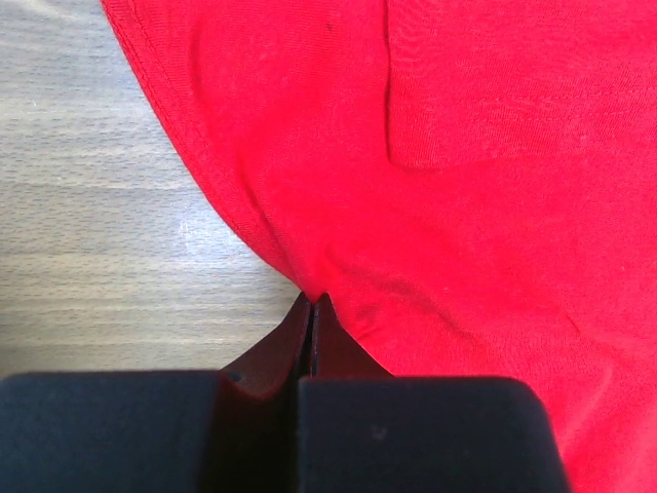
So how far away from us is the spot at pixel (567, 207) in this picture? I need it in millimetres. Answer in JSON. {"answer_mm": 147}
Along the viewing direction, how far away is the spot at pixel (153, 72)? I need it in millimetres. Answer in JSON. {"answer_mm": 125}
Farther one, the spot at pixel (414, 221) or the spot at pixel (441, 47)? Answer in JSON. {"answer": "spot at pixel (414, 221)"}
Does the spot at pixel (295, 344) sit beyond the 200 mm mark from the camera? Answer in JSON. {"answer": false}
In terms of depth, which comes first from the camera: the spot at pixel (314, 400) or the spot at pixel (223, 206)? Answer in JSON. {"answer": "spot at pixel (314, 400)"}
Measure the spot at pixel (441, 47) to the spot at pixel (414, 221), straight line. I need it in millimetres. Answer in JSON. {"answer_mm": 58}
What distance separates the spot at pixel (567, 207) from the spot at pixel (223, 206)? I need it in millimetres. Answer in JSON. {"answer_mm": 125}
